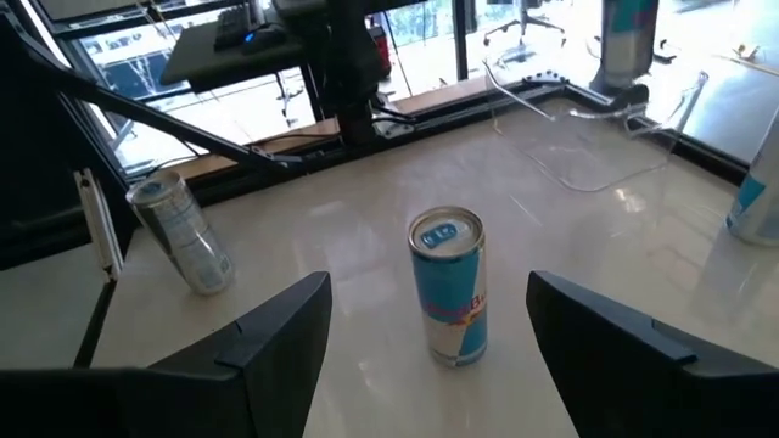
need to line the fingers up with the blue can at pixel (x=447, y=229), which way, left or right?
right

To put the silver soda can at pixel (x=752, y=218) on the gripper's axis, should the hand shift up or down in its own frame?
down

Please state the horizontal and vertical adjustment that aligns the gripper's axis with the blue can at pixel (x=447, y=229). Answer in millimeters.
24 millimeters to the right, then 45 millimeters down

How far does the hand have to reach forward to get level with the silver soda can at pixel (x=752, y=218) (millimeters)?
roughly 248 millimeters

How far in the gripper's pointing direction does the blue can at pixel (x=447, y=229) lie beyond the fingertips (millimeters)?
roughly 155 millimeters

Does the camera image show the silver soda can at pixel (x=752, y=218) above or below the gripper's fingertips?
above

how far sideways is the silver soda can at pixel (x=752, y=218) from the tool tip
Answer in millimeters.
323 millimeters to the right

